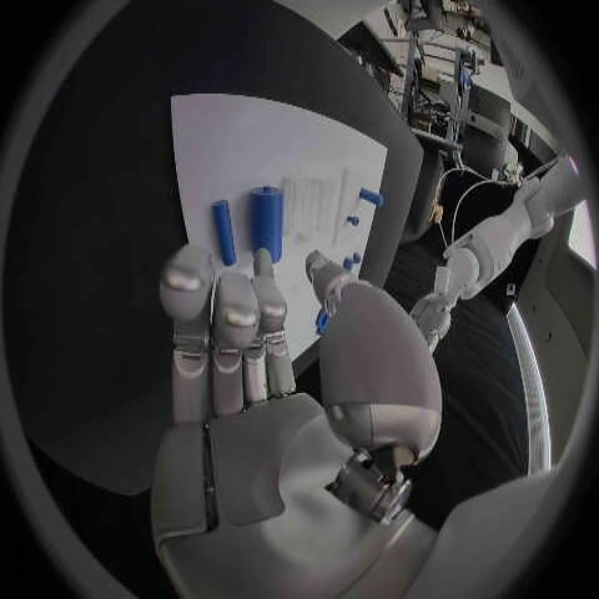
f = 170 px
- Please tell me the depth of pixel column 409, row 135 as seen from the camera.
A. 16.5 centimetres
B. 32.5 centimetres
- B.
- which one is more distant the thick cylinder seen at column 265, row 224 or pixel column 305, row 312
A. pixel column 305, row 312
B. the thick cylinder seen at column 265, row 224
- A.
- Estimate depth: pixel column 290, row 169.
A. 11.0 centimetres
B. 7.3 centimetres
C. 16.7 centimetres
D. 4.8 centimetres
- C.
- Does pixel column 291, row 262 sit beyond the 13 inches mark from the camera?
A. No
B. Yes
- A.
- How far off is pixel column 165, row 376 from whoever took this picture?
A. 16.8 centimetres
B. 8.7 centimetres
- A.
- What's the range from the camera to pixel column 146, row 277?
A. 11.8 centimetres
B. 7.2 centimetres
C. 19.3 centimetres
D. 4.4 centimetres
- A.
